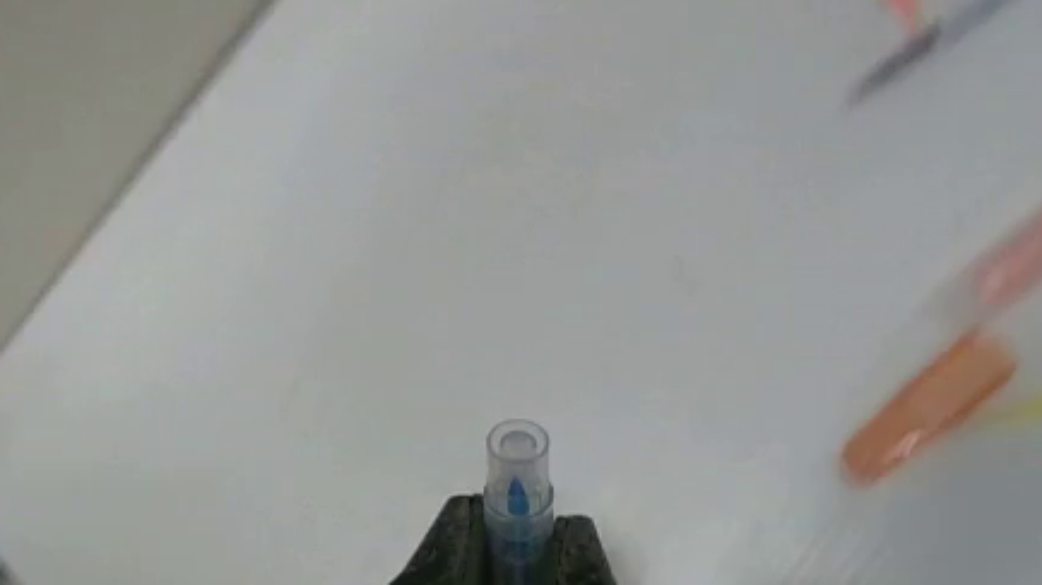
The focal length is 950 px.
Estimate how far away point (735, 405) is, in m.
0.446
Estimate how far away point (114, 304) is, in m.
0.559
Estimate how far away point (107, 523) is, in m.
0.533
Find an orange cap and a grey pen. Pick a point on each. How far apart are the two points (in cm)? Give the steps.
Orange cap: at (978, 364), depth ~ 40.9 cm
Grey pen: at (944, 32), depth ~ 45.0 cm
Offset in the image plane ~ 16.2 cm
Depth offset = 45.0 - 40.9 = 4.1 cm
Distance = sqrt(offset in the image plane**2 + depth offset**2) = sqrt(16.2**2 + 4.1**2) = 16.7 cm
